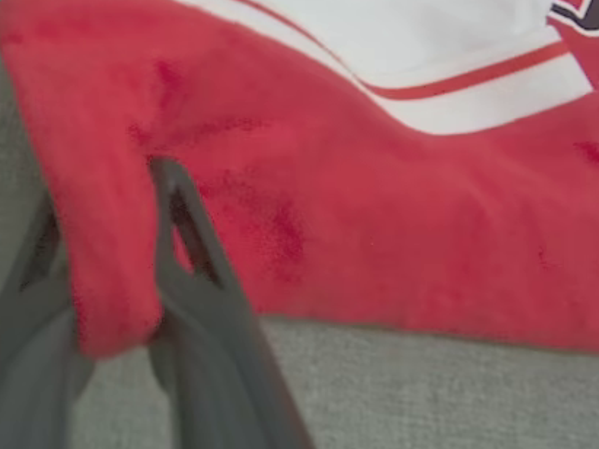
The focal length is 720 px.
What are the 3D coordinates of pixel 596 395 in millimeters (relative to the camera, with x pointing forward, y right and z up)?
(212, 76, -44)

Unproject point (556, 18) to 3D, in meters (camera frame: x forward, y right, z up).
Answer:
(0.231, 0.077, 0.064)

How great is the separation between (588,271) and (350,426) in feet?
0.244

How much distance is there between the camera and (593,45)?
0.237 meters

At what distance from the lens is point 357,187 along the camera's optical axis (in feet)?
0.499

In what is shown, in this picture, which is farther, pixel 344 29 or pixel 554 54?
pixel 554 54

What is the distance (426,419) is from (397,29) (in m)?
0.093

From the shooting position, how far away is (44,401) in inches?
2.60

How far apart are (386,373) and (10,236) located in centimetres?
9.1

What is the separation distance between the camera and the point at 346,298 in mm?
163

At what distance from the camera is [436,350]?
18.4 centimetres

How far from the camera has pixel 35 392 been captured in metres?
0.066

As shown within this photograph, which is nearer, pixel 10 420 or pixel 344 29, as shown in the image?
pixel 10 420

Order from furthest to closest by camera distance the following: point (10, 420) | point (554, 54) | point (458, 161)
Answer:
point (554, 54) > point (458, 161) > point (10, 420)

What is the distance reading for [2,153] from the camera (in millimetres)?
131

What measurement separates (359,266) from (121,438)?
0.060 meters

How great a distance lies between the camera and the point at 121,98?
10.4 centimetres

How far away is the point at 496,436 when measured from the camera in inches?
7.46

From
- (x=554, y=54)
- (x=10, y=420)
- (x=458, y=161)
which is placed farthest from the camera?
(x=554, y=54)

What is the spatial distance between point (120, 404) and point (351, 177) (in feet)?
0.211

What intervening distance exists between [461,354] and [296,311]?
50 mm

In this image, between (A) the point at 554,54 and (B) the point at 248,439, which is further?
(A) the point at 554,54

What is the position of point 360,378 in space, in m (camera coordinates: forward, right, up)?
(0.170, 0.013, -0.034)
